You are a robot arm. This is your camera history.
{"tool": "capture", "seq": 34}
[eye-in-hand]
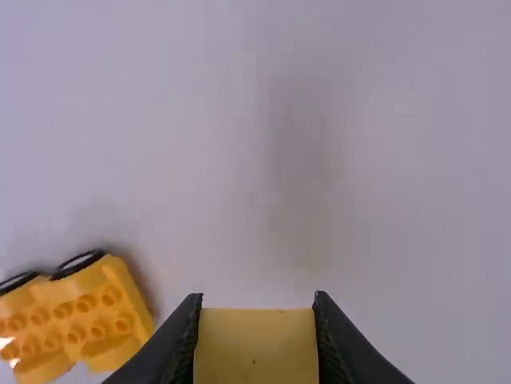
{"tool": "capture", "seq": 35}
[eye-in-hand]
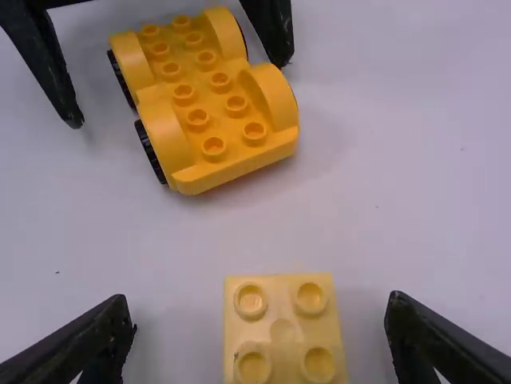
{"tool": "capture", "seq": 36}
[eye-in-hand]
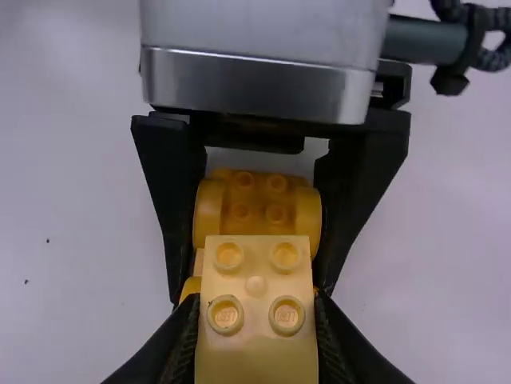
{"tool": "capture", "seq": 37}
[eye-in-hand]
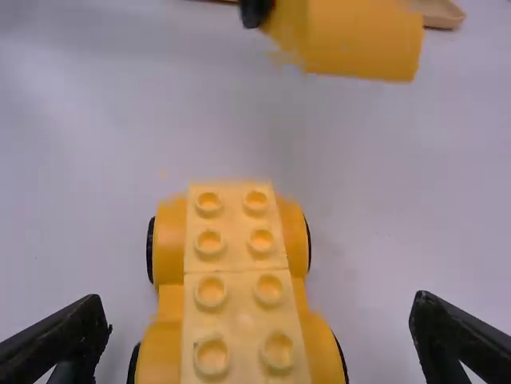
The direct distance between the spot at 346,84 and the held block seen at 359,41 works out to 21 centimetres.
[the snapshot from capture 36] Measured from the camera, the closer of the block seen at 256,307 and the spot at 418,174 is the block seen at 256,307.
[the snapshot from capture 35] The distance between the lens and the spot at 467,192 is 13 centimetres.
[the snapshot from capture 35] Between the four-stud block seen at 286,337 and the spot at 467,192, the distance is 10 centimetres.
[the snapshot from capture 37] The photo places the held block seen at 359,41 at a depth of 7 centimetres.
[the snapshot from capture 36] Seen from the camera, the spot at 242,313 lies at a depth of 8 centimetres.
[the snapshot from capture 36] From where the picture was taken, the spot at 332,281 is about 14 centimetres away.
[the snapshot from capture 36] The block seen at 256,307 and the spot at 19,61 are 25 centimetres apart.
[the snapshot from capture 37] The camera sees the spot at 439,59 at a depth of 32 centimetres.
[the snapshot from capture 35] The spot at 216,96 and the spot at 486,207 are 12 centimetres apart.
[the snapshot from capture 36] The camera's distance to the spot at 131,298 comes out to 15 centimetres.
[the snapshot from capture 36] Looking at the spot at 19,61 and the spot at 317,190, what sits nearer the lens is the spot at 317,190.
